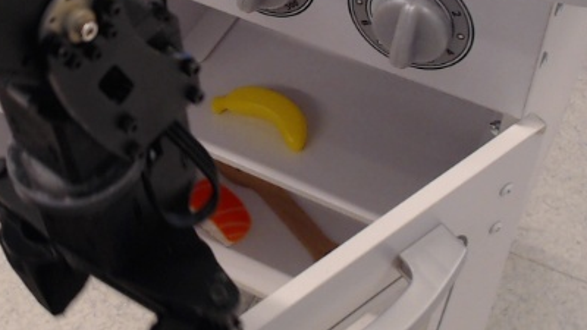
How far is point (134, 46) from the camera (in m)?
0.21
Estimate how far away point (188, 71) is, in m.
0.24
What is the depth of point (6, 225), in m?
0.31
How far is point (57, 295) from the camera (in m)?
0.34
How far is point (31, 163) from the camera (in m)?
0.25
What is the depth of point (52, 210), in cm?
24.4
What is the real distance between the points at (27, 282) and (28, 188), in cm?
9.5
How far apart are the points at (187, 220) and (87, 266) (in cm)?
3.4
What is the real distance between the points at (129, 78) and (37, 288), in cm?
13.5
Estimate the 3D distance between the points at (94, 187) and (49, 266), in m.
0.09
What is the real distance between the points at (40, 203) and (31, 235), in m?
0.07
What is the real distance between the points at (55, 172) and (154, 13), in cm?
5.2
